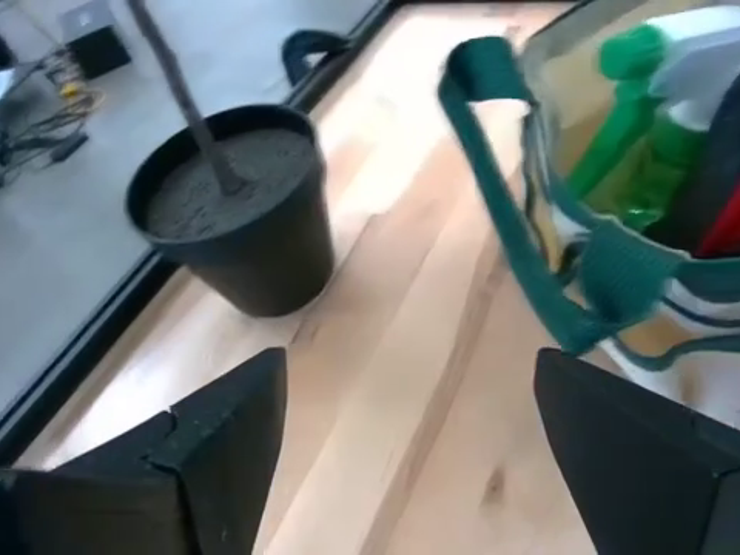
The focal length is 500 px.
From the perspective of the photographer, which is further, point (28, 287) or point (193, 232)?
point (28, 287)

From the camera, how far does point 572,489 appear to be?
0.09 m

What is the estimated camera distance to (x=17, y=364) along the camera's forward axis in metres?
1.61

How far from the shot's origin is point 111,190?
212.9 centimetres

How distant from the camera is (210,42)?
2.81 meters

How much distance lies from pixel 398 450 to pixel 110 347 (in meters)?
0.23

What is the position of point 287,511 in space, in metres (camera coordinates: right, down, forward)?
(-0.043, 0.121, 0.256)

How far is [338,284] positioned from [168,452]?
0.926 feet

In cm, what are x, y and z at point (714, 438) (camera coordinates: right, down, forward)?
(4.6, 2.2, 6.6)

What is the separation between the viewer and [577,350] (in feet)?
0.44

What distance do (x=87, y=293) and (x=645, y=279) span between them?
194.0 cm

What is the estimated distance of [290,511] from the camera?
0.26m

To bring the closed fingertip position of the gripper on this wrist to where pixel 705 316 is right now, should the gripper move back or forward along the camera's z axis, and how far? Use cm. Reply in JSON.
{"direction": "forward", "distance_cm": 4.3}

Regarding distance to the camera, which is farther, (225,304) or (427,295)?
(225,304)

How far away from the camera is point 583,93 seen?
220 millimetres

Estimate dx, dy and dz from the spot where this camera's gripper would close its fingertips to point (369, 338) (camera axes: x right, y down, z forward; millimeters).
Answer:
(-10, 18, 201)

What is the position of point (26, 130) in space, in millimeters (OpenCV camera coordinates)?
(-1864, -800, 2687)

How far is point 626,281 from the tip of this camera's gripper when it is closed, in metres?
0.07

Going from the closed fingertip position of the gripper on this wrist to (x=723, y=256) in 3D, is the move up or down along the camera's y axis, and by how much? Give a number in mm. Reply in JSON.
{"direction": "up", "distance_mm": 27}

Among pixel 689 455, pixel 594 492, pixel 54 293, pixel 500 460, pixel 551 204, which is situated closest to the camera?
pixel 689 455

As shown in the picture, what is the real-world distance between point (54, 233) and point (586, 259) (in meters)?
2.33

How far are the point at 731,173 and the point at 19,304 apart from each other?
216.4 centimetres

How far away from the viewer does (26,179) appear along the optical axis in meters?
2.37

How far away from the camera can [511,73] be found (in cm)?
19.7

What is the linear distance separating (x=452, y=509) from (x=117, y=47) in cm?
337.7

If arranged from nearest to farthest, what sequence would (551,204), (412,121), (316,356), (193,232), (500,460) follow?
(551,204)
(500,460)
(193,232)
(316,356)
(412,121)

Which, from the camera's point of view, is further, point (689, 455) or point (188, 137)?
point (188, 137)
